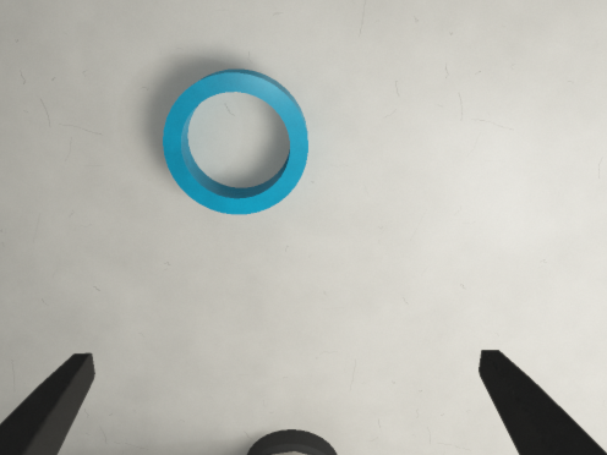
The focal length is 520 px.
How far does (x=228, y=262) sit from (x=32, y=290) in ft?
0.55

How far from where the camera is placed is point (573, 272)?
0.42 meters

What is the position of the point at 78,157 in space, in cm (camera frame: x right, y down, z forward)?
(-16.9, -5.3, 38.5)

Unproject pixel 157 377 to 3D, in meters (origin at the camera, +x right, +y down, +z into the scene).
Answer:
(-0.129, 0.132, 0.464)

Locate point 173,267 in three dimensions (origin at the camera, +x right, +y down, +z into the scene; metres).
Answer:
(-0.106, 0.032, 0.422)

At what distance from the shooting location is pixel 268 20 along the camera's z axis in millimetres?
348

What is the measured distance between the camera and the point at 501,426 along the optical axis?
0.49 metres

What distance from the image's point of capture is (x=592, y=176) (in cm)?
39.3

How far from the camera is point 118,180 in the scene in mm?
393

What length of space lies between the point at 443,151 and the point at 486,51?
74 millimetres

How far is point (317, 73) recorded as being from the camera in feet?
1.19

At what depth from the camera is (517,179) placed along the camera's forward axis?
39.4 cm

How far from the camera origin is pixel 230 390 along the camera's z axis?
0.47m

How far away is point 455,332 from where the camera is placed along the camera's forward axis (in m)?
0.45
